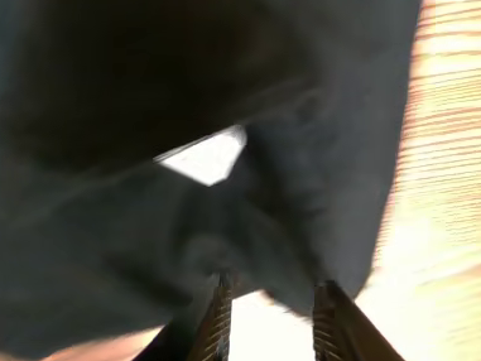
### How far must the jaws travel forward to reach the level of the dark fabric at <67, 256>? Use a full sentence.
Along the tool axis, the dark fabric at <67, 256> sits beyond the tool tip by 10.2 centimetres.

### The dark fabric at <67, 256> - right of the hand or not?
no

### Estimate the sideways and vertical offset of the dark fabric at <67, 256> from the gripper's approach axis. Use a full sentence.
The alignment correction needed for the dark fabric at <67, 256> in the gripper's own frame is 11.2 centimetres to the left and 7.6 centimetres down.

